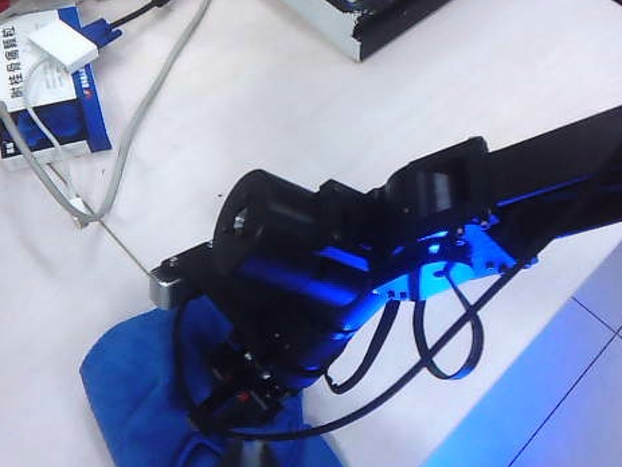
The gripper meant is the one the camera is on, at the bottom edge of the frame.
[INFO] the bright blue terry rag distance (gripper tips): 37.2 centimetres.
